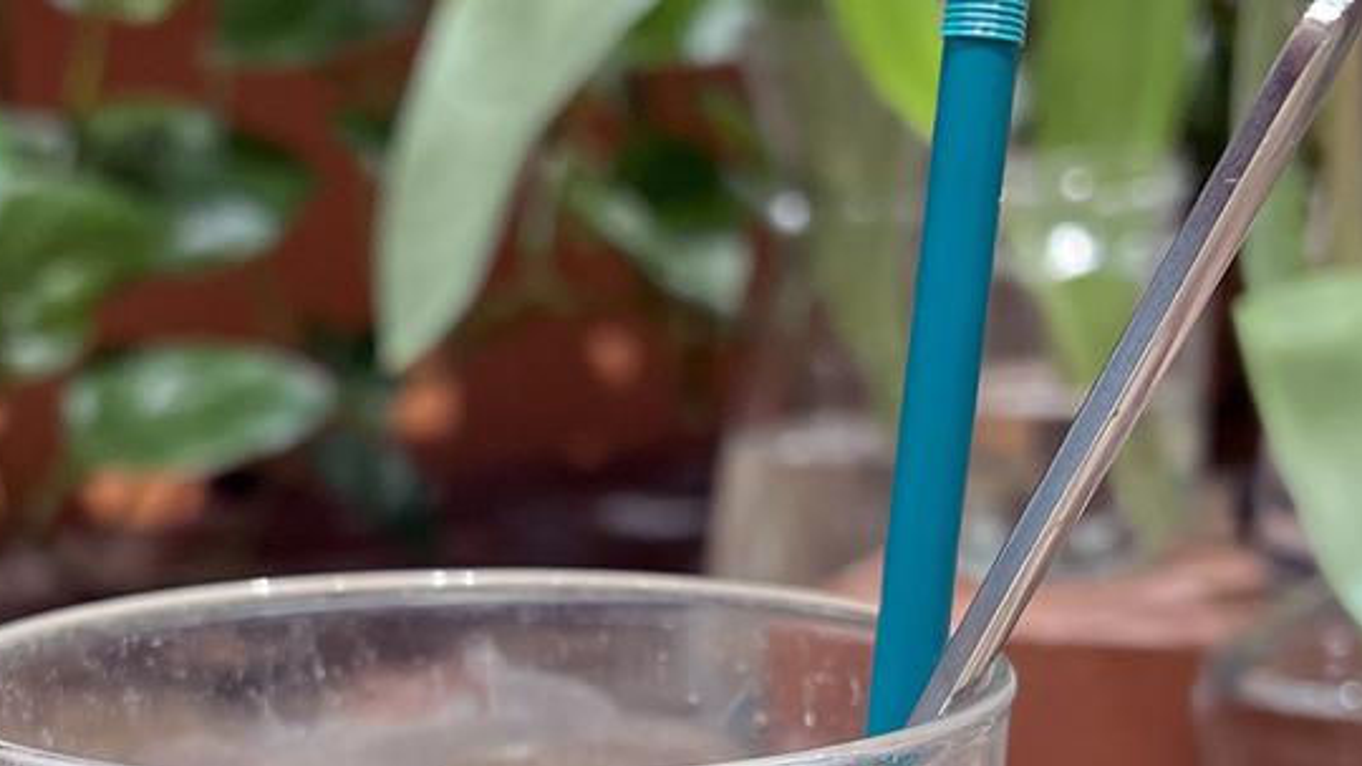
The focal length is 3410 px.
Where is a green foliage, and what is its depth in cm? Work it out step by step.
Position in the image: (192, 409)
Endpoints: (64, 422), (334, 394)
Size in the image = √((334 - 64)² + (422 - 394)²) = 271 px
Real size ≈ 7.0 cm
Depth = focal length · real size / size in the image = 3410 · 7.0 / 271 = 88.1 cm
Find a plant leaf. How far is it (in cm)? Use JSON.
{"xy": [1343, 442], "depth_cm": 58.4}
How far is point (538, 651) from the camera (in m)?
0.472
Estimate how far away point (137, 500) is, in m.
1.093
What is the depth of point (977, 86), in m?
0.425
